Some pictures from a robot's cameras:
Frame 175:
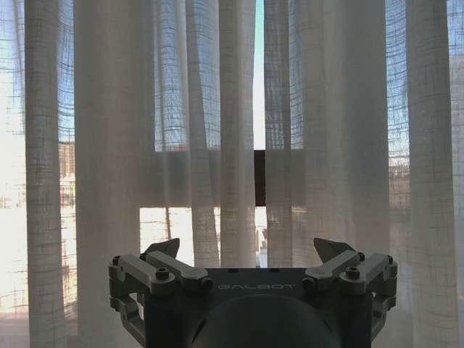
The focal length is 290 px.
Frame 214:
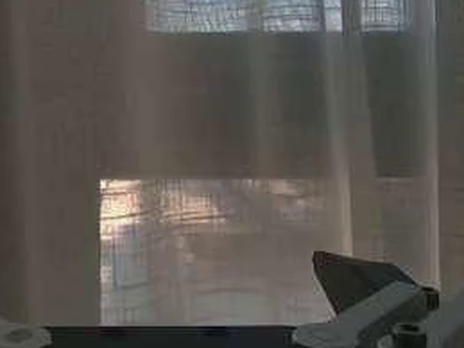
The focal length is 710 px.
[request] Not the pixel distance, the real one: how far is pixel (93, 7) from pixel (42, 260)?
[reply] Somewhere around 2.773 metres.
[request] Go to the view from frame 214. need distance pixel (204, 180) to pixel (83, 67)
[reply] Looks like 1.800 metres.
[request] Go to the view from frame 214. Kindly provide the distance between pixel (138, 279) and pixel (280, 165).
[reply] approx 1.954 metres
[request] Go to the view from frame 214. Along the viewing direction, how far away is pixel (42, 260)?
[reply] Estimated at 7.398 metres.
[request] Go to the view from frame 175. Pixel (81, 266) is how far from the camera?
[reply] Depth: 0.760 metres.
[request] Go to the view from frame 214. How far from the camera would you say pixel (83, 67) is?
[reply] About 7.462 metres.
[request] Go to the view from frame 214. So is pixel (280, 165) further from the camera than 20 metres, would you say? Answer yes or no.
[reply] No
